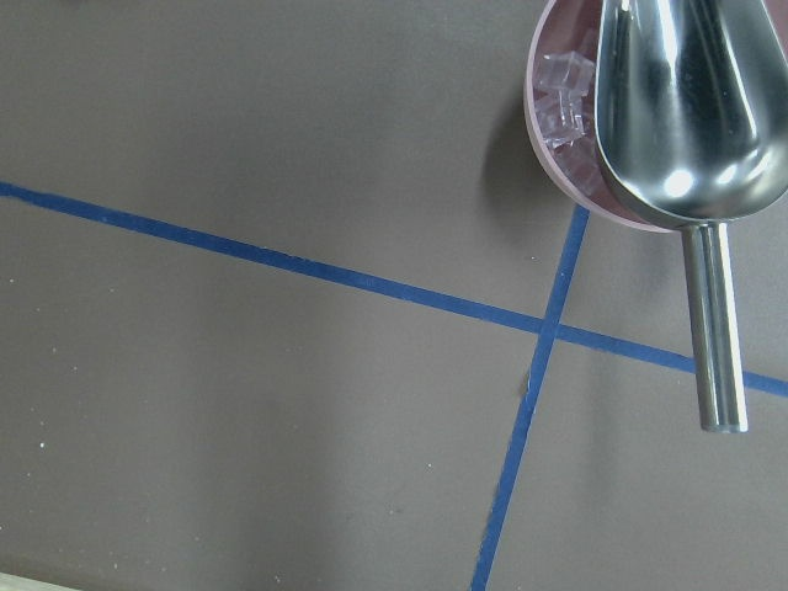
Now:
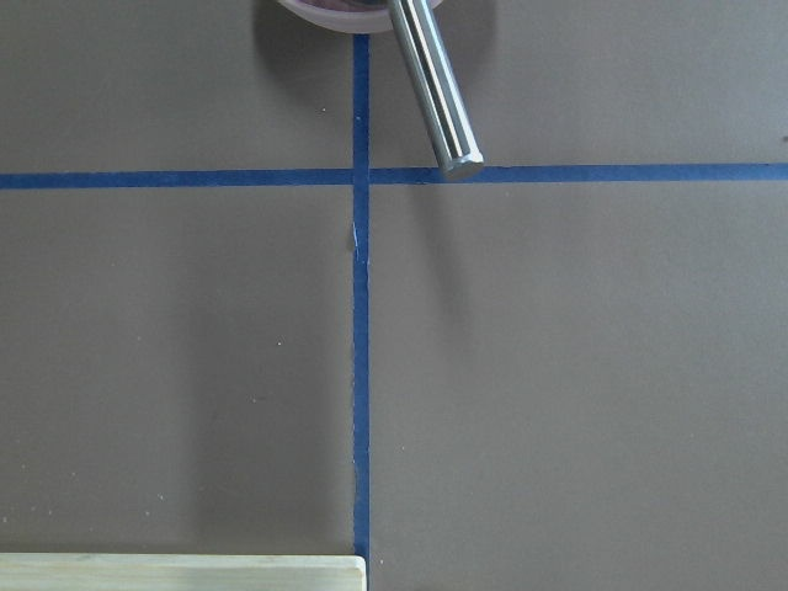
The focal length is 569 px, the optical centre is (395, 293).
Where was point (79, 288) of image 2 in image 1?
[249, 363]
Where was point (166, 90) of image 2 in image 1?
[386, 196]
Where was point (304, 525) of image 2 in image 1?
out of view
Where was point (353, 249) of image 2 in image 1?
[523, 395]
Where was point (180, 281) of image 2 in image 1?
[350, 382]
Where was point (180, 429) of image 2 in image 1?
[313, 520]
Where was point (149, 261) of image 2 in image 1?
[325, 355]
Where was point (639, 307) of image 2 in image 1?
[764, 513]
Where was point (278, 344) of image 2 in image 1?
[428, 464]
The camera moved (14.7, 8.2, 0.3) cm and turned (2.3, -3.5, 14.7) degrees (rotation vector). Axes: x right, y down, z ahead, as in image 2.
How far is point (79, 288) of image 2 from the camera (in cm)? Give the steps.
In image 1: (249, 363)
Lens distortion: small
Corrected for the turn = (249, 363) rotated by (-2.3, 3.5, -14.7) degrees = (309, 415)
Parallax in x = 309 - 79 = 230 px
Pixels from centre = 309 - 395 = -86 px
Depth = (focal length × move right - pixels from centre × move ahead) / parallax = (569 × 14.7 - (-86) × 0.3) / 230 = (8364.3 - (-25.8)) / 230 = 8390.1 / 230 = 36.5 cm
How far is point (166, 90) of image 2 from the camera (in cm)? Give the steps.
In image 1: (386, 196)
Lens distortion: small
Corrected for the turn = (386, 196) rotated by (-2.3, 3.5, -14.7) degrees = (399, 220)
Parallax in x = 399 - 166 = 233 px
Pixels from centre = 399 - 395 = 4 px
Depth = (focal length × move right - pixels from centre × move ahead) / parallax = (569 × 14.7 - 4 × 0.3) / 233 = (8364.3 - 1.2) / 233 = 8363.1 / 233 = 35.9 cm
